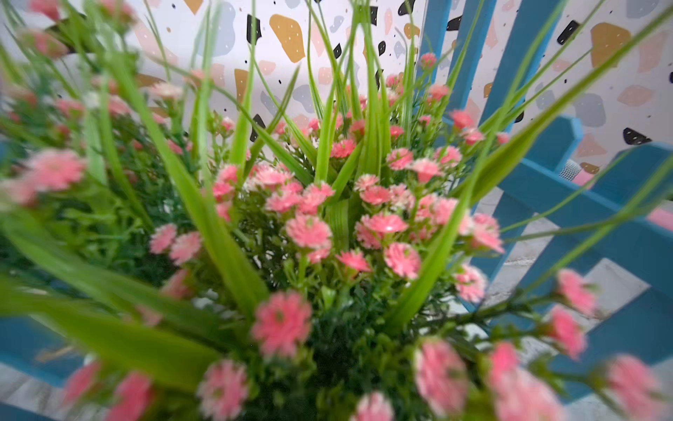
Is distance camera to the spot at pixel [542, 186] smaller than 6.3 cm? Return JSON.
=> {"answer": false}
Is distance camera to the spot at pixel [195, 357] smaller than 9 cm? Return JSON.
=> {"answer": true}
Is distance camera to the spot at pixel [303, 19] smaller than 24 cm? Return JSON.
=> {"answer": false}
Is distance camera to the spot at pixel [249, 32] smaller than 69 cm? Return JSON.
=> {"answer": true}
